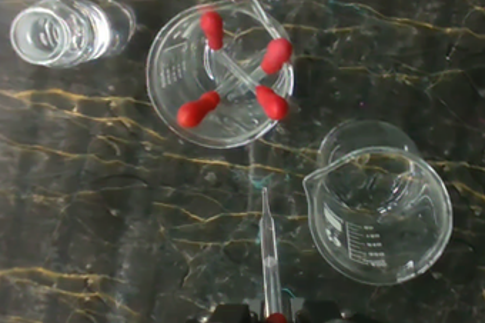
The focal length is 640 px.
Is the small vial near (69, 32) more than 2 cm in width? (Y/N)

Y.

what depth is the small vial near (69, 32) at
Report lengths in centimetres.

41.0 cm.

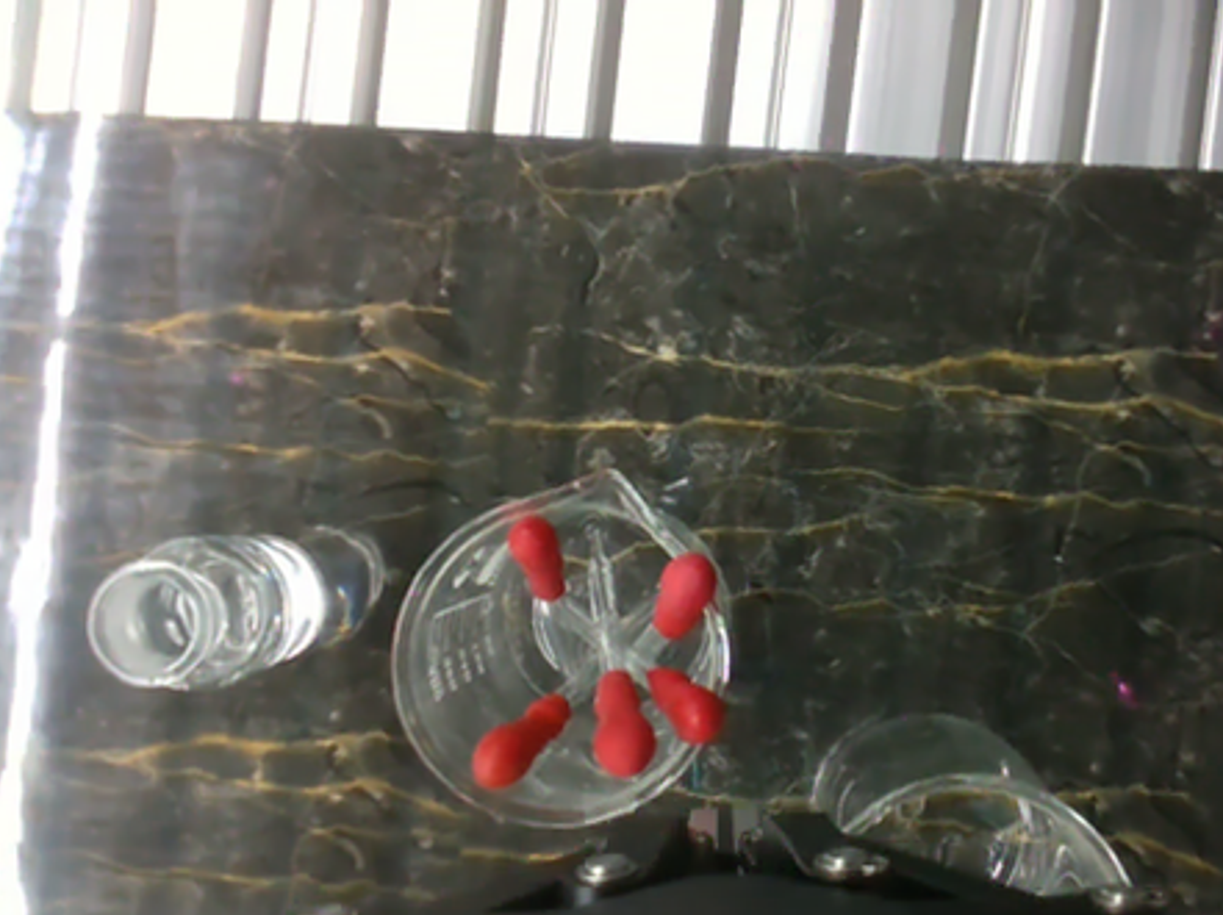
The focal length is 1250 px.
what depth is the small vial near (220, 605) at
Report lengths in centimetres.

36.2 cm.

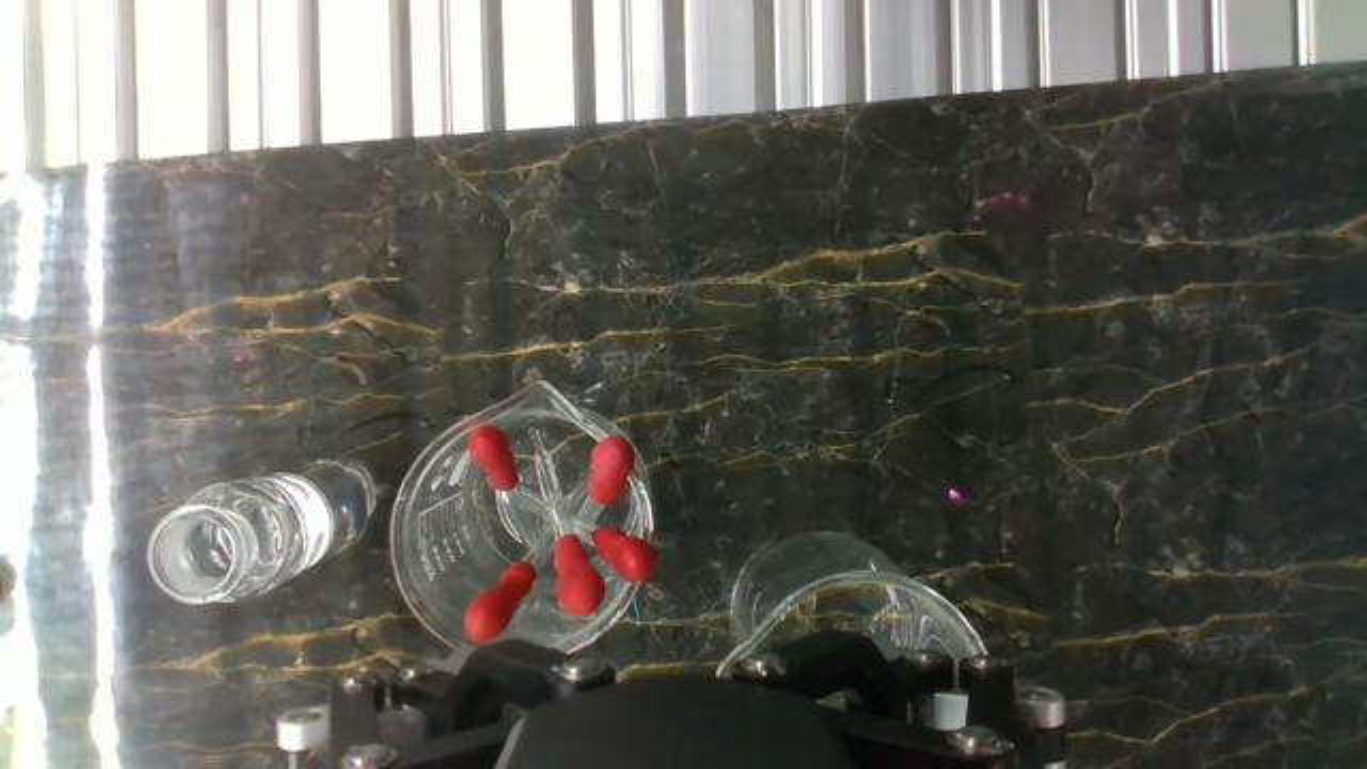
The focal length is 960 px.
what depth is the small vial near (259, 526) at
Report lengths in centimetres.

35.9 cm.

